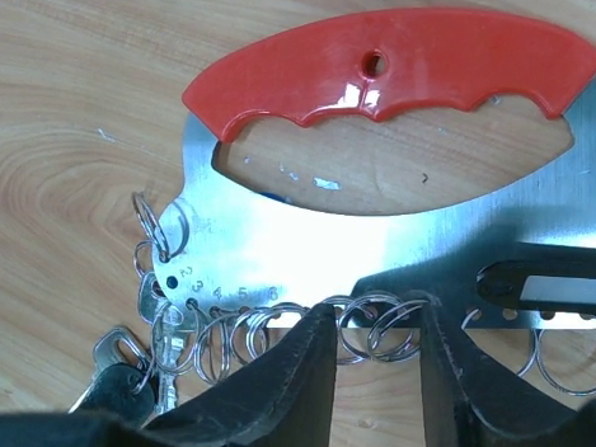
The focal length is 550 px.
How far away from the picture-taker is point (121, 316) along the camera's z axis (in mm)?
198

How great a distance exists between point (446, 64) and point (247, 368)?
0.313 ft

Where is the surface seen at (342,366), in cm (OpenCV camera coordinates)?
(1.4, 4.5, 16.9)

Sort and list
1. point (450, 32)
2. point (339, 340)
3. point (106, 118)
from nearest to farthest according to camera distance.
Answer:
point (450, 32) → point (339, 340) → point (106, 118)

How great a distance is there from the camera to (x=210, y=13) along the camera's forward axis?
0.572 feet

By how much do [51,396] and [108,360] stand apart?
3.3cm

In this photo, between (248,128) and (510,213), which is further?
(248,128)

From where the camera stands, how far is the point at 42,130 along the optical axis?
20.3 centimetres

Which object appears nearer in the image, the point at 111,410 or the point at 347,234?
the point at 347,234

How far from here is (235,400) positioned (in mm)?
84

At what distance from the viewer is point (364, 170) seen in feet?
0.526

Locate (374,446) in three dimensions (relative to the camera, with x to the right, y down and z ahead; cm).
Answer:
(2.4, 7.1, 16.7)

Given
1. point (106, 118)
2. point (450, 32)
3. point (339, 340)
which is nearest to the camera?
point (450, 32)

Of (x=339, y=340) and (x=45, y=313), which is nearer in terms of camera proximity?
(x=339, y=340)

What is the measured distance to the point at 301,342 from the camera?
0.112m

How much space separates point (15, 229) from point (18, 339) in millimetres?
42

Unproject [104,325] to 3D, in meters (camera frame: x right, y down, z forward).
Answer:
(-0.067, 0.036, 0.202)

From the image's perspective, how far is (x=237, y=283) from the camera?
17.7 cm

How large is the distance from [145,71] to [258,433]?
0.147m

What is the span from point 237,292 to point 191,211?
0.098 ft

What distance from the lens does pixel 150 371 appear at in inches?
7.63

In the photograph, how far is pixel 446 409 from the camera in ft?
0.265

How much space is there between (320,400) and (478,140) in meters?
0.084
